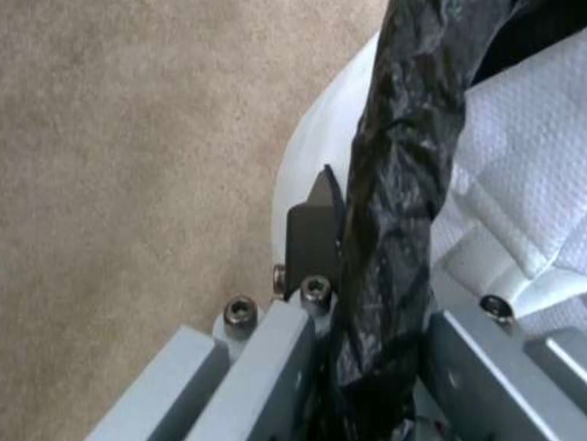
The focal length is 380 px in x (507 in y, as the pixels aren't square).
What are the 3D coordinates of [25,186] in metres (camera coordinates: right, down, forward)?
(-0.294, -0.028, 0.421)

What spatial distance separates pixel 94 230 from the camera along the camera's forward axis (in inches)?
17.13

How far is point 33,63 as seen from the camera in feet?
1.487

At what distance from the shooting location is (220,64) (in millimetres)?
543

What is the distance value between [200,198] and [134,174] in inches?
3.16

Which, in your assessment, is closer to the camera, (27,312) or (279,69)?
(27,312)

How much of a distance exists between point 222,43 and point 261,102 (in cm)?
8.8

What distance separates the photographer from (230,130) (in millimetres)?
525

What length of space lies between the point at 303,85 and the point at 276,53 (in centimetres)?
5.6

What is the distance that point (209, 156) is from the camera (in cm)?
50.5

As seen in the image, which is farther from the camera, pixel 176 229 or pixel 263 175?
pixel 263 175

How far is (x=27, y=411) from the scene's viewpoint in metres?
0.378

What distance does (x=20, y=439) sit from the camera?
1.219ft

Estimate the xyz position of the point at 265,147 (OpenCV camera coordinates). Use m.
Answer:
(-0.040, -0.078, 0.538)

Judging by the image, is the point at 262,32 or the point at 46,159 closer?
the point at 46,159

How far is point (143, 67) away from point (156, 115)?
2.13 inches

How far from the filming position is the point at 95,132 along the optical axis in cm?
46.0

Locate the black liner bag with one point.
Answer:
(390, 174)
